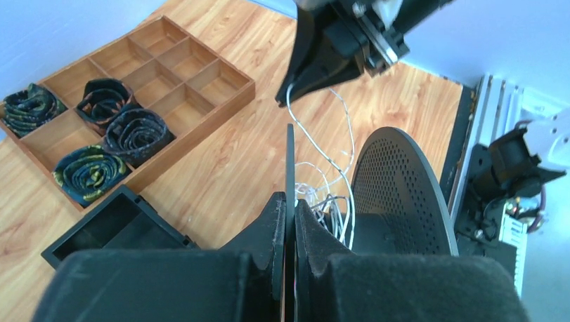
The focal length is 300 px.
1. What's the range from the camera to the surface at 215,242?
46.1 centimeters, roughly.
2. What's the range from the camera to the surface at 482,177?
49.9 centimeters, roughly.
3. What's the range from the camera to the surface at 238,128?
56.5 centimeters, roughly.
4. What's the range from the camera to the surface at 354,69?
24.5 centimeters, roughly.
